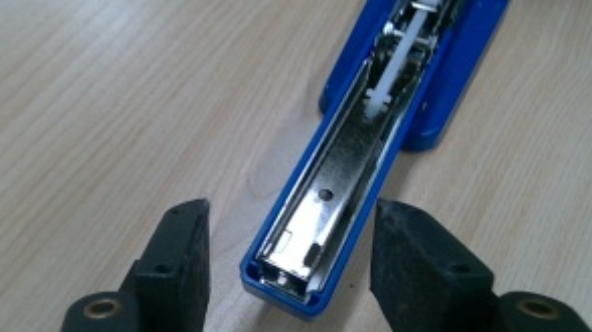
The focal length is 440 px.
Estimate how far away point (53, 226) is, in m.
0.167
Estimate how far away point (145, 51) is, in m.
0.203
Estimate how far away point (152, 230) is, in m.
0.164
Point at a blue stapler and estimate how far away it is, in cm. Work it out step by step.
Location: (433, 11)
Edge pixels: (320, 98), (423, 149)
Span in the image = sqrt((423 - 320)^2 + (149 - 98)^2) = 115 px
True span: about 4.4 cm
Depth = focal length * true span / span in the image = 440 * 4.4 / 115 = 16.8 cm
